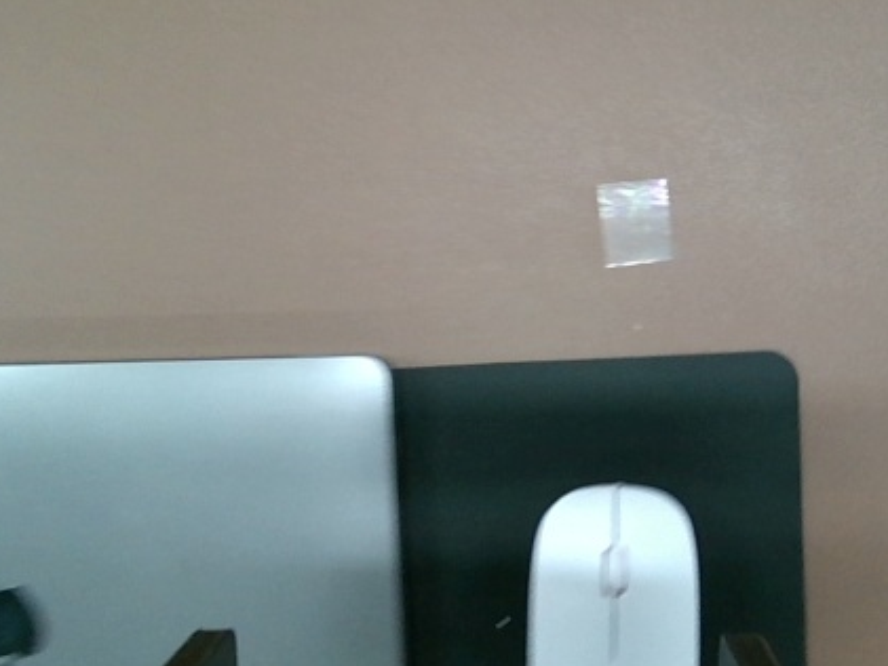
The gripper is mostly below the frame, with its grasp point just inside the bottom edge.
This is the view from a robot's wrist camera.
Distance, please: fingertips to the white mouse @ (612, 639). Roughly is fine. 14cm
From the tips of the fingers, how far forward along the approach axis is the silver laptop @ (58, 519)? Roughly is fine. 14cm
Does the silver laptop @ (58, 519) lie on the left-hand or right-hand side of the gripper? left
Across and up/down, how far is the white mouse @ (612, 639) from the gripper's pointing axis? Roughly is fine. right 4cm, then down 5cm
